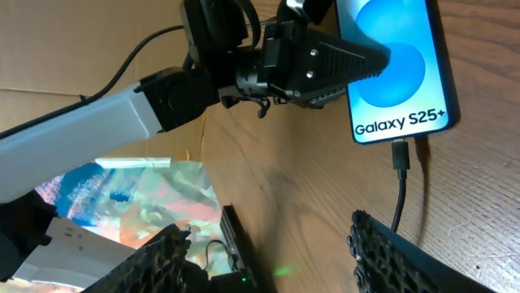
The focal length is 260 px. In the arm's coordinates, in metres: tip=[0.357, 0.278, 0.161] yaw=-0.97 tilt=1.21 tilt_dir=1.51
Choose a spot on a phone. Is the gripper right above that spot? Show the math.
Phone: pixel (403, 102)
Going straight down, the gripper lands at: (500, 222)
Error right in the picture ≈ -0.044 m
Error up in the picture ≈ 0.091 m
Picture right, in the arm's axes = (cos(yaw), sin(yaw)) = (cos(-0.97), sin(-0.97)) = (0.565, -0.825)
Picture up, in the arm's axes = (-sin(yaw), cos(yaw)) = (0.825, 0.565)
Move = error right * picture right + error up * picture up = -0.044 * (0.565, -0.825) + 0.091 * (0.825, 0.565) = (0.050, 0.088) m
New position = tip + move = (0.357, 0.278) + (0.050, 0.088) = (0.407, 0.366) m
Length of the move = sqrt(0.050^2 + 0.088^2) = 0.101 m
Lined up (within 0.02 m)? 0.101 >= 0.02, so no
